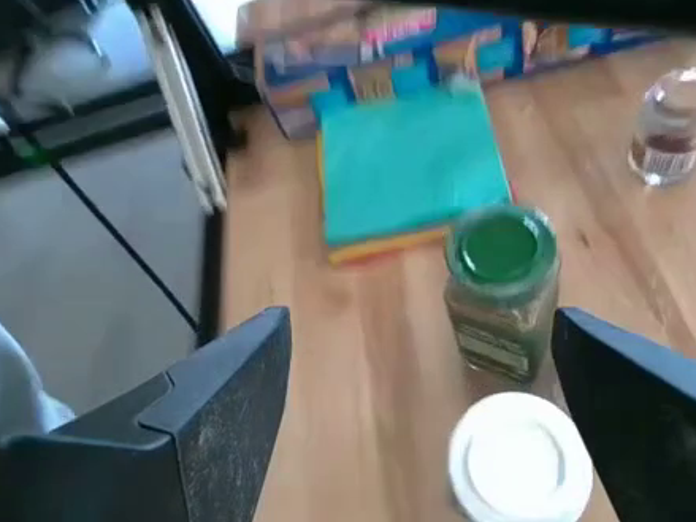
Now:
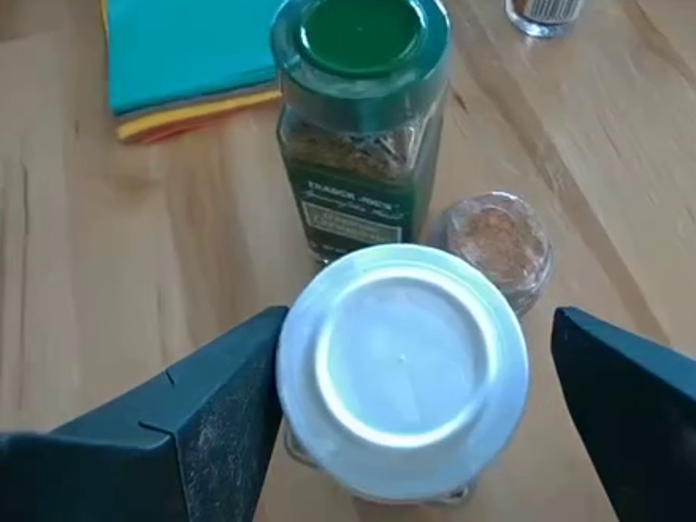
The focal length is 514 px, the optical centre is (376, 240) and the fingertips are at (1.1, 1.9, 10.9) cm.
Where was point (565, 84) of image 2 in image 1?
[678, 227]
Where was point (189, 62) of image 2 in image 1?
[379, 211]
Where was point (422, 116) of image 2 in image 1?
[541, 295]
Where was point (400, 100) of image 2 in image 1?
[524, 294]
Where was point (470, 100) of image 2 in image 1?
[593, 240]
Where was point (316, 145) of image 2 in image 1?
[469, 307]
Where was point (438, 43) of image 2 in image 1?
[550, 253]
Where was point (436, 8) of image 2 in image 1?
[548, 232]
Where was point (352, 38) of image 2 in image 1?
[495, 256]
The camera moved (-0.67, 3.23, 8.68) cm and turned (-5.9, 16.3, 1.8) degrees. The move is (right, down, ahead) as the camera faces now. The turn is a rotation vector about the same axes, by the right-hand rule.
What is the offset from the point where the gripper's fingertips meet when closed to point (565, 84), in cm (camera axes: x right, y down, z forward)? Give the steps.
Same point in image 1: (678, 227)
Lens distortion: small
With the camera's turn undone = (678, 227) rotated by (5.9, -16.3, -1.8) degrees = (506, 171)
Shift in y = 171 − 84 = 87 px
Pixels from centre = 171 − 240 = -69 px
Depth = (focal length × move down − pixels from centre × move ahead) ÷ shift = (514 × 3.23 − (-69) × 8.68) ÷ 87 = (1660.22 − (-598.92)) ÷ 87 = 2259.14 ÷ 87 = 26.0 cm
Right of the camera = (x − centre x) × depth ÷ focal length = (565 − 376) × 26.0 ÷ 514 = 9.6 cm
Down from the camera = (y − centre y) × depth ÷ focal length = (84 − 240) × 26.0 ÷ 514 = -7.9 cm
Offset = (right, down, depth) − fingertips = (9.6, -7.9, 26.0) − (1.1, 1.9, 10.9) = (8.5, -9.8, 15.1) cm
Would closing now pinch that exact spot? no
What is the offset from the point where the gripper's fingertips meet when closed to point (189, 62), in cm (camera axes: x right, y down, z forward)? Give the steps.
Same point in image 1: (379, 211)
Lens distortion: small
With the camera's turn undone = (379, 211) rotated by (5.9, -16.3, -1.8) degrees = (226, 157)
Shift in y = 157 − 62 = 95 px
Pixels from centre = 157 − 240 = -83 px
Depth = (focal length × move down − pixels from centre × move ahead) ÷ shift = (514 × 3.23 − (-83) × 8.68) ÷ 95 = (1660.22 − (-720.44)) ÷ 95 = 2380.66 ÷ 95 = 25.1 cm
Right of the camera = (x − centre x) × depth ÷ focal length = (189 − 376) × 25.1 ÷ 514 = -9.1 cm
Down from the camera = (y − centre y) × depth ÷ focal length = (62 − 240) × 25.1 ÷ 514 = -8.7 cm
Offset = (right, down, depth) − fingertips = (-9.1, -8.7, 25.1) − (1.1, 1.9, 10.9) = (-10.2, -10.6, 14.2) cm
Would closing now pinch that exact spot? no
